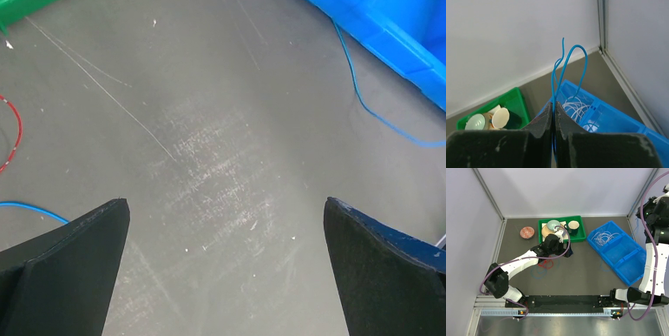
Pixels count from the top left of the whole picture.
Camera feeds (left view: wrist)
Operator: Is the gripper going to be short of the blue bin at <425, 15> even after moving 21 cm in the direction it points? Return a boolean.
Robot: true
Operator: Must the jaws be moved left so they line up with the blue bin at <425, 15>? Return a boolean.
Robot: false
